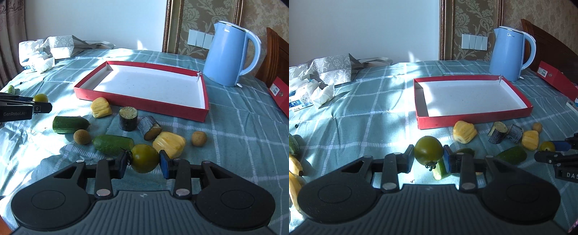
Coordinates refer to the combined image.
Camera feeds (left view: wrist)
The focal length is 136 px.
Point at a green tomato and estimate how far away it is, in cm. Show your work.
Position in the image: (145, 158)
Opposite edges: (145, 144), (145, 173)
Size in the image = 173 - 144 = 29 px
Real size ≈ 2.9 cm
Depth = focal length · real size / size in the image = 136 · 2.9 / 29 = 13.6 cm
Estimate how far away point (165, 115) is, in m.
0.285
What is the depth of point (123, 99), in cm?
27.6
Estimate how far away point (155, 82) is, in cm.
37.4
